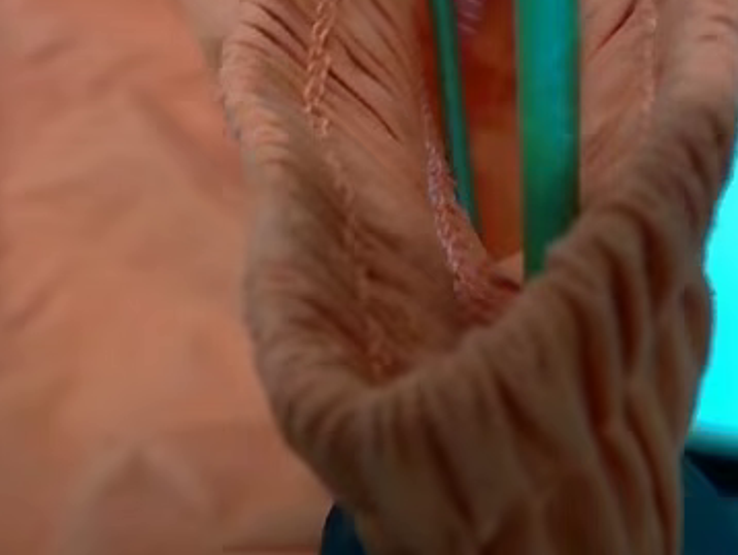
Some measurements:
Find the depth of the spot at 50,67. Round it. Answer: about 0.22 metres
How far does the spot at 495,465 lie from the point of view of this shot? Round it. Answer: about 0.06 metres
Length of the straight line joining the spot at 728,106 and the spot at 394,481? Round it. Answer: about 0.04 metres
What is the depth value of the spot at 394,481? Round it. Answer: about 0.06 metres
Is distance camera to the spot at 532,44 smaller than 0.2 metres? Answer yes or no. Answer: yes
Give the depth of the spot at 728,106 relative to the camera. Round it. Answer: about 0.06 metres
In three-dimensional space, how far apart are the spot at 306,102 and the spot at 532,44? Round it. Answer: about 0.03 metres
